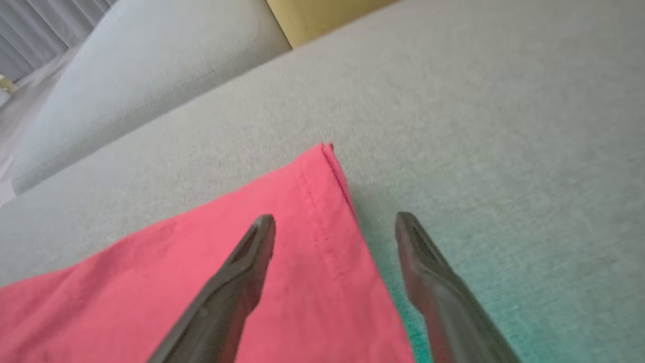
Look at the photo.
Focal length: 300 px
Q1. How far apart, point to point, are the spot at pixel (71,42) and the spot at pixel (320,77)? Report lengths in cm. Roughly is fine. Answer in JSON.
A1. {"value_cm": 404}

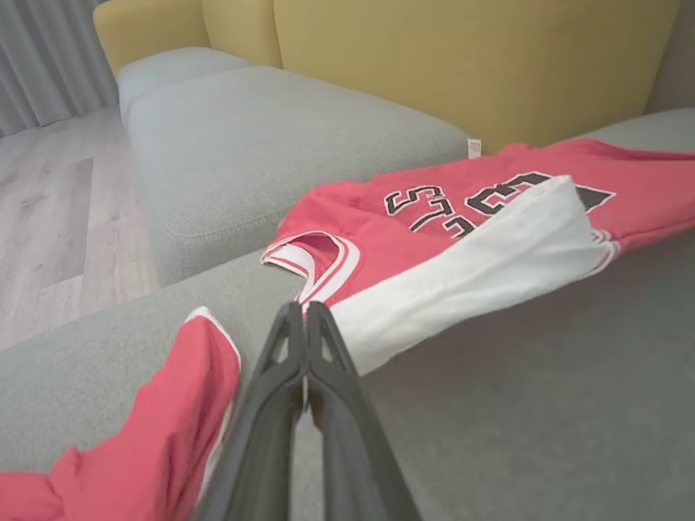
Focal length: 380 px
Q2. How far apart, point to point, are the spot at pixel (518,470) and the spot at pixel (389,386)? Report lengths in cm. Roughly is fine. Answer in JSON.
A2. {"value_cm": 8}

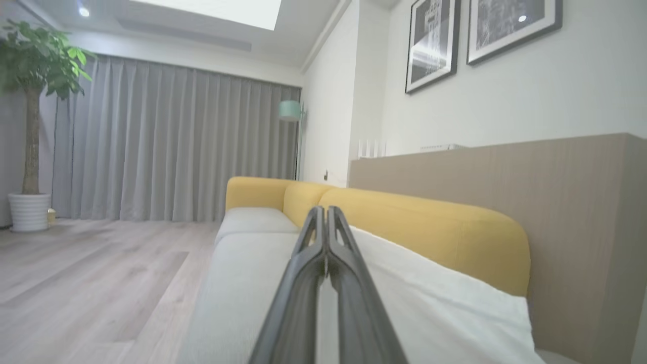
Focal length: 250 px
Q3. How far apart, point to point, are the spot at pixel (90,157) and the spot at pixel (512,122)? Report lengths in cm. Roughly is fine. Answer in JSON.
A3. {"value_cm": 425}

